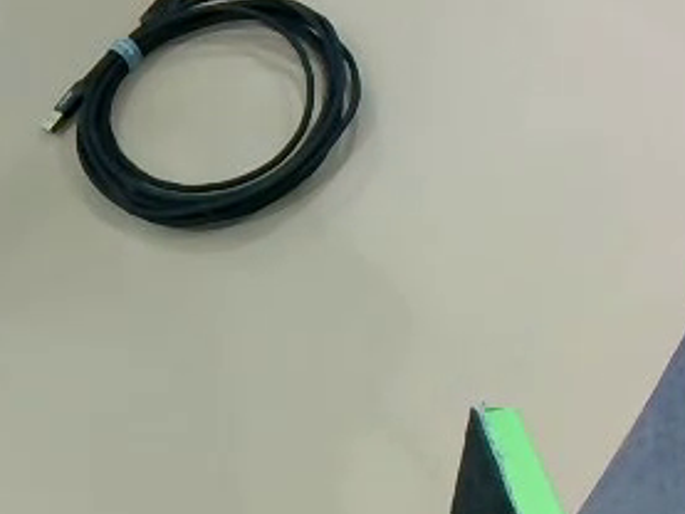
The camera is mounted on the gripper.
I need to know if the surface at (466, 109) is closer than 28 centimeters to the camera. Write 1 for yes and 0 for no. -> 0
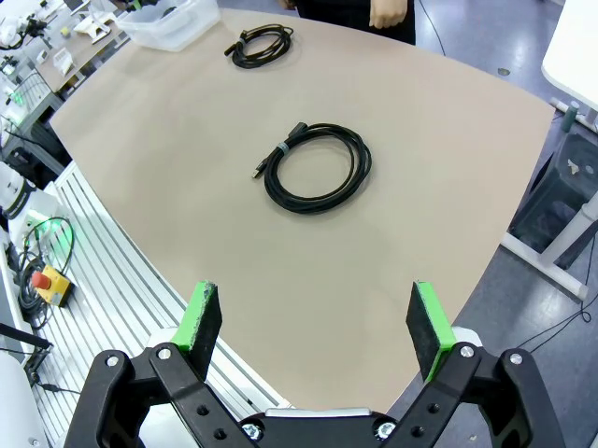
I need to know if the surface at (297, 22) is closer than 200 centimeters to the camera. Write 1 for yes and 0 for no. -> 1
